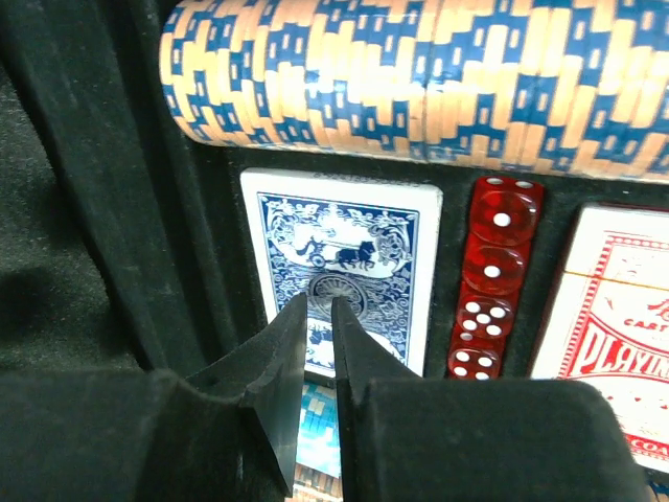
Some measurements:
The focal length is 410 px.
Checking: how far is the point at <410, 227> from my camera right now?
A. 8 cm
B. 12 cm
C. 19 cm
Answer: B. 12 cm
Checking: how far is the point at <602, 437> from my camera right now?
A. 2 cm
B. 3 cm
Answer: B. 3 cm
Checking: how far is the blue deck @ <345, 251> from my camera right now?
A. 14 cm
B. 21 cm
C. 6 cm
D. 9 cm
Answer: A. 14 cm
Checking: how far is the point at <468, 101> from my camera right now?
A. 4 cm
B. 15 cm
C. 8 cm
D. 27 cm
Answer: C. 8 cm
